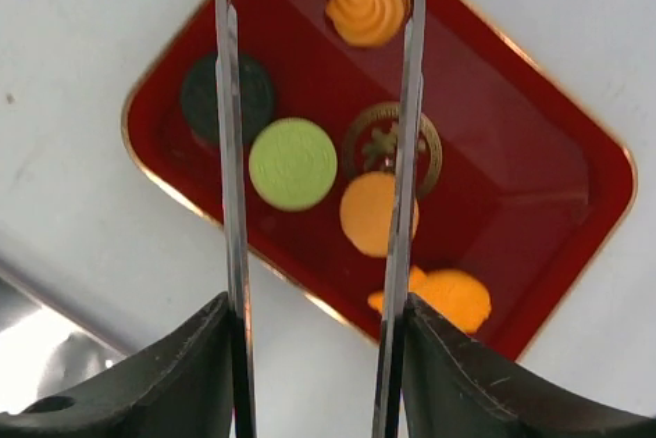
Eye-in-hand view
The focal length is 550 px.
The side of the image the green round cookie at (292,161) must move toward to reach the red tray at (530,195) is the right.
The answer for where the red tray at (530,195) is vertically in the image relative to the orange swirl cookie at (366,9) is down.
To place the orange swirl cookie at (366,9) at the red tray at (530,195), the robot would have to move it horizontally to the right in the image.
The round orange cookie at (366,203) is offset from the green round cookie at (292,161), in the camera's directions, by 0.04 meters to the right, 0.02 meters down and 0.01 meters forward.
